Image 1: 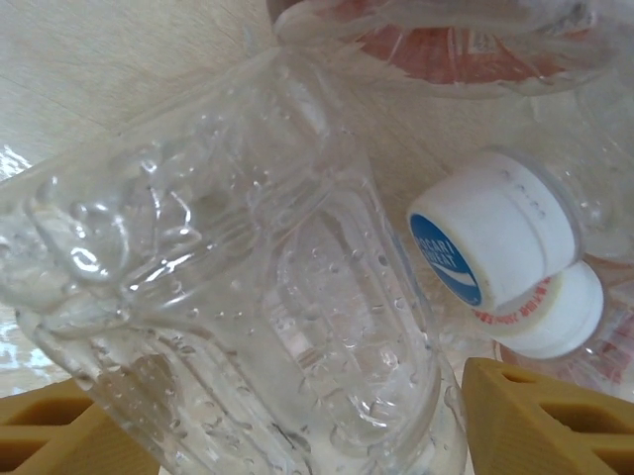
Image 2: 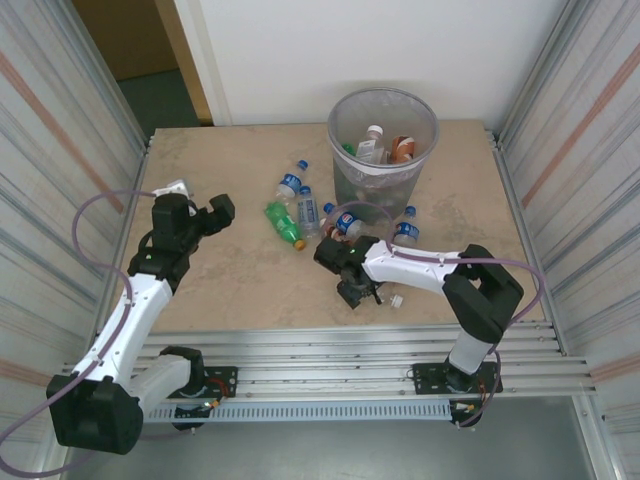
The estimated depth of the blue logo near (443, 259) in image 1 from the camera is 86 mm.
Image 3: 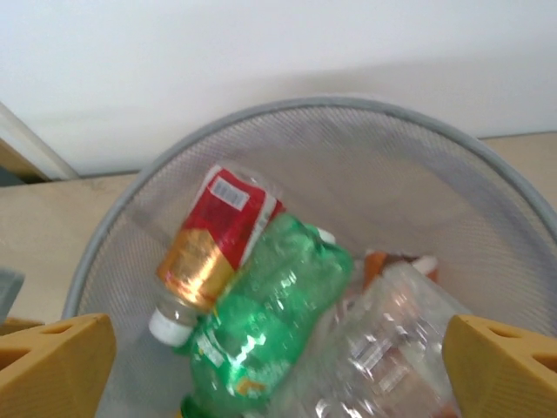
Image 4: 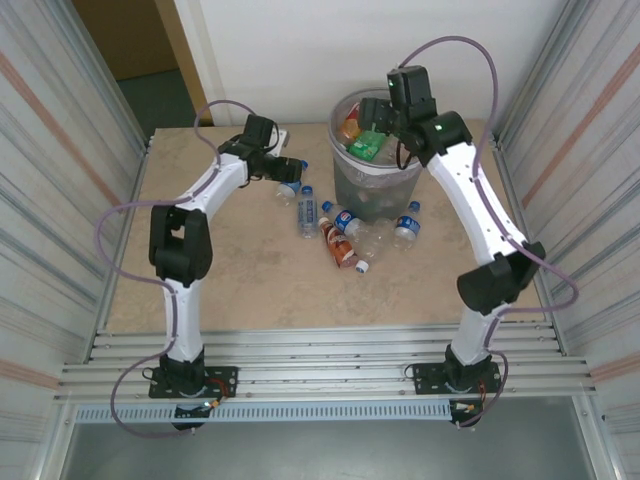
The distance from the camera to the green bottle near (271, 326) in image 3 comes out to 191 mm.
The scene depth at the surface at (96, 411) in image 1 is 66 mm.
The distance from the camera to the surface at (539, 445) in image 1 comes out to 61 mm.
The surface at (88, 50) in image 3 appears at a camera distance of 434 mm.
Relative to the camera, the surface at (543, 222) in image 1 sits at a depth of 77 mm.
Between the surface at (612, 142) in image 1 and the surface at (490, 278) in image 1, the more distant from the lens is the surface at (612, 142) in image 1.
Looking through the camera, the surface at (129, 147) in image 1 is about 86 mm away.
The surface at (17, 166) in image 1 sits 87 mm from the camera.
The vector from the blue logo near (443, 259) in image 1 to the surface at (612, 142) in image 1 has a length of 95 mm.
